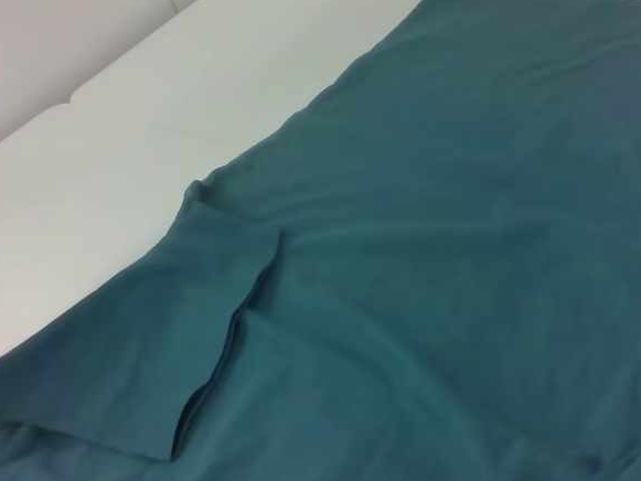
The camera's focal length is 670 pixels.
The distance between the camera and the spot at pixel (x=130, y=121) comes out to 72.2 cm.
The z-distance from the camera to the spot at pixel (x=62, y=255) is 57.3 cm.
The spot at pixel (x=499, y=220) and the spot at pixel (x=183, y=278) are 22.7 cm apart.
Comparing the spot at pixel (x=147, y=199) with the spot at pixel (x=183, y=278), the nearer to the camera is the spot at pixel (x=183, y=278).
